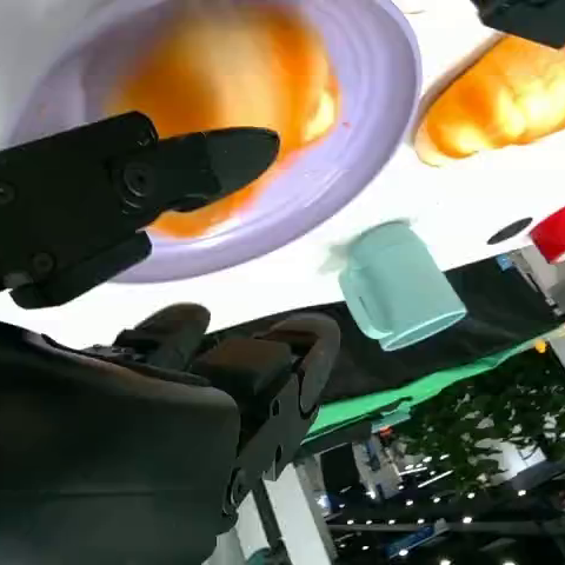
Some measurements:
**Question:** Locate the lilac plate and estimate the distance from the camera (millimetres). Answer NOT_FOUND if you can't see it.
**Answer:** (366, 106), 236mm

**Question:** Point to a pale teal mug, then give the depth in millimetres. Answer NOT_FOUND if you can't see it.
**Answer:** (401, 290), 382mm

